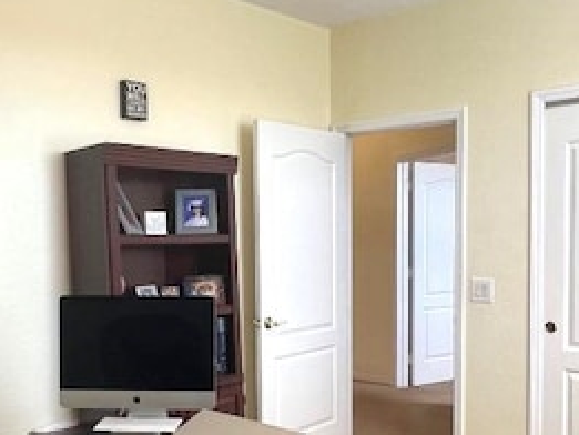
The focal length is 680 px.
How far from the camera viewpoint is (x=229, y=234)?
321 centimetres

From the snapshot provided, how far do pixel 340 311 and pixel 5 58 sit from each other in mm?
2260

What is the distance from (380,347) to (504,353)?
270 centimetres

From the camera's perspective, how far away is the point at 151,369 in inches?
87.8

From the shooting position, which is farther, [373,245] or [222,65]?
[373,245]

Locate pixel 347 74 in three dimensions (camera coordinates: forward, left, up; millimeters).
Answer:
(4187, -343, 848)

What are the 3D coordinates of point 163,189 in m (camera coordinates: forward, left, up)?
(3.32, 0.62, 0.13)

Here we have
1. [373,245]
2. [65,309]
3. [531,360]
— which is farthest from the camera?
[373,245]

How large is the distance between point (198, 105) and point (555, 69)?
1755 mm

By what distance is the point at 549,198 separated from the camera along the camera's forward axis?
338 centimetres

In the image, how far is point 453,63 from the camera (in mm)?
3693

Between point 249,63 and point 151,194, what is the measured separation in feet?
3.29

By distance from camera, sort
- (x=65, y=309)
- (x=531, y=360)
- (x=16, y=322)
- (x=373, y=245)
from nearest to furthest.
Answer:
(x=65, y=309), (x=16, y=322), (x=531, y=360), (x=373, y=245)

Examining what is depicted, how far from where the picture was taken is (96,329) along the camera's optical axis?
89.9 inches

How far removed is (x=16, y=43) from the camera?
2.86 m

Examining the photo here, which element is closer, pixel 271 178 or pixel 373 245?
pixel 271 178

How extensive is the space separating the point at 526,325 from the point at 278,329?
4.18ft

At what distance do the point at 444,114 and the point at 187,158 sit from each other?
1.46m

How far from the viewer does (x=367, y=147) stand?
6241 millimetres

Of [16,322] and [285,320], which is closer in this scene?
[16,322]

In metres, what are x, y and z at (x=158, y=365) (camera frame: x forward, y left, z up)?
(2.23, 0.44, -0.49)

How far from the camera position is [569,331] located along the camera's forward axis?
10.9ft

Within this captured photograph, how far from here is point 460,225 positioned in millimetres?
3632
